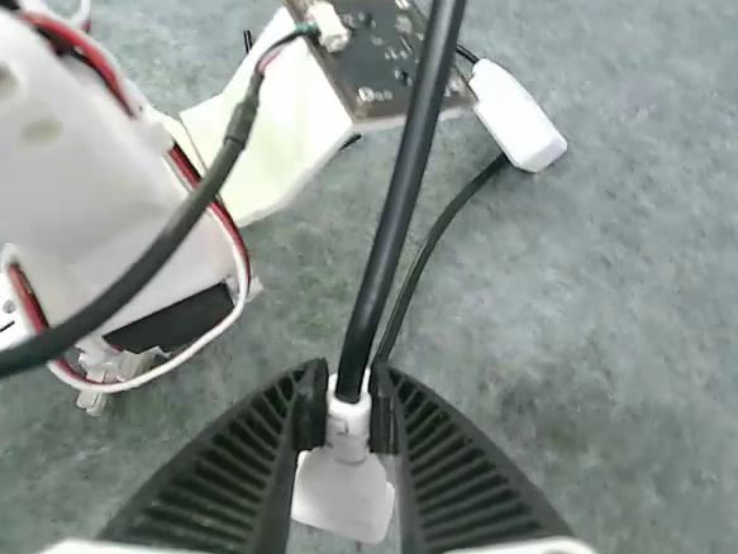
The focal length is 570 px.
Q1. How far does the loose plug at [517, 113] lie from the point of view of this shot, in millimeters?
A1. Approximately 277 mm.

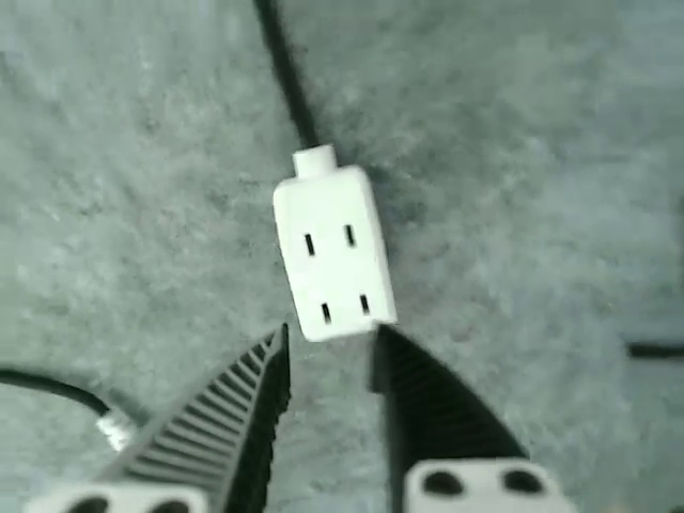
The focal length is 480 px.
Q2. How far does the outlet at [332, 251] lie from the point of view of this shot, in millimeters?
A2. Approximately 137 mm.

